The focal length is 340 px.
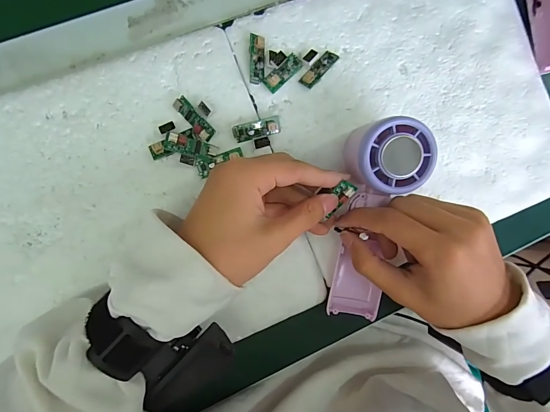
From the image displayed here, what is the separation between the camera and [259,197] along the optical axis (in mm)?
226

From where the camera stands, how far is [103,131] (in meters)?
0.269

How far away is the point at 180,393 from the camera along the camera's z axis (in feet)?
0.808

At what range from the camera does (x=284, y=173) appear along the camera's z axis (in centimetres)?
23.4

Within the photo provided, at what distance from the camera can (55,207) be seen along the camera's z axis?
26.5 cm

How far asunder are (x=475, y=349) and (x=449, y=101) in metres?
0.211

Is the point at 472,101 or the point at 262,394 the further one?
the point at 472,101

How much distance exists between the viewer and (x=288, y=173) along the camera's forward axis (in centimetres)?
23.6

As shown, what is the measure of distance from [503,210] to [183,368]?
30.9 cm

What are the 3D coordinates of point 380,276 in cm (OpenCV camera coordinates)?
(7.8, 5.3, 25.3)

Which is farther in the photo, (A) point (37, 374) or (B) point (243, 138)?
(B) point (243, 138)

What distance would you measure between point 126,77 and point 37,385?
21.9 centimetres

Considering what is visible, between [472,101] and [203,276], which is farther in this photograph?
[472,101]

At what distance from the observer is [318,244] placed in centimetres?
29.7

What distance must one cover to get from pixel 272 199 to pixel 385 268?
3.96 inches

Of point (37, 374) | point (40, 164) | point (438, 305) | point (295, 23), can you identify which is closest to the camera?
point (37, 374)

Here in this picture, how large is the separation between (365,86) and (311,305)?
198 millimetres

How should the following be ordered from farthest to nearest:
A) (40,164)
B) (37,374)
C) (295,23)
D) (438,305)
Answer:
(295,23)
(40,164)
(438,305)
(37,374)

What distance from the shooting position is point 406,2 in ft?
1.019

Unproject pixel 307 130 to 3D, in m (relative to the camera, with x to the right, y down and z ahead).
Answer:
(0.028, -0.065, 0.293)

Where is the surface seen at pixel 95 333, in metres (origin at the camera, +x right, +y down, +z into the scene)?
(-0.109, 0.077, 0.207)

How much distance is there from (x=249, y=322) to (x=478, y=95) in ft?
0.963

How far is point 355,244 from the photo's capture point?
0.261 meters
